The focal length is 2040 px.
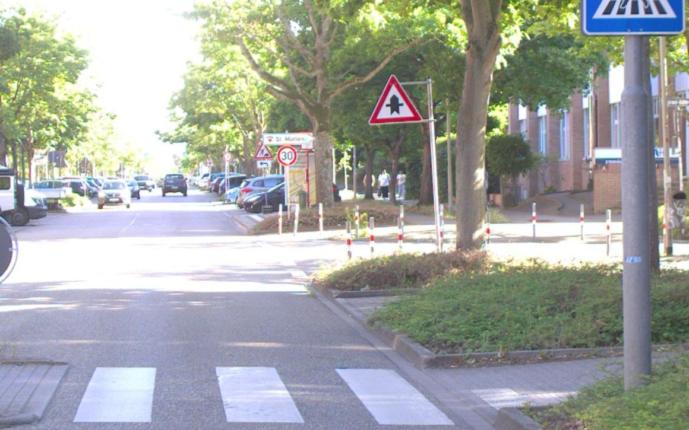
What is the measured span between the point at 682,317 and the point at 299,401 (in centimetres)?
461

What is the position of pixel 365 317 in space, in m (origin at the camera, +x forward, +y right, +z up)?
(24.15, 0.25, -1.20)

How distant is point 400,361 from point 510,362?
1240mm

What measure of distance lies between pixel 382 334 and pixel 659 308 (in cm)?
396

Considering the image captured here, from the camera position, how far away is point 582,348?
17.8 m

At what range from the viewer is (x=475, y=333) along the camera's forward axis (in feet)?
60.0

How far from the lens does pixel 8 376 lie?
1593cm

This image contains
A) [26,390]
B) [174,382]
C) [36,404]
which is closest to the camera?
[36,404]

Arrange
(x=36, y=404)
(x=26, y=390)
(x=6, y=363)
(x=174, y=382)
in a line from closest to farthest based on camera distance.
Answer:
(x=36, y=404) → (x=26, y=390) → (x=174, y=382) → (x=6, y=363)

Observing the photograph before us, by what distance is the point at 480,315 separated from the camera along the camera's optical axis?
1909 centimetres

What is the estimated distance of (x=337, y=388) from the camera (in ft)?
51.3

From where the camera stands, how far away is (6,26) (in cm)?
6128

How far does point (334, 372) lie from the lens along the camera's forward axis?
55.8 ft

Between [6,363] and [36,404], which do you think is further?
[6,363]

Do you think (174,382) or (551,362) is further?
(551,362)

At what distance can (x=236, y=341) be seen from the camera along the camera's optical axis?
20028 millimetres

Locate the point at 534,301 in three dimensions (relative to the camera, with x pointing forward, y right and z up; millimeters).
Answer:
(19240, 1795, -810)

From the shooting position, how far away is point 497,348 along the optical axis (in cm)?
1788

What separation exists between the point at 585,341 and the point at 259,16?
37851 mm

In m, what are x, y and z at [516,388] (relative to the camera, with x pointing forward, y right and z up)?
(15.58, 1.31, -1.32)

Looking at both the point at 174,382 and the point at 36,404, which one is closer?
the point at 36,404

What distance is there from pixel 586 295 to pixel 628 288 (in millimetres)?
1010

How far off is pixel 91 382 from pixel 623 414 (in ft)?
19.9
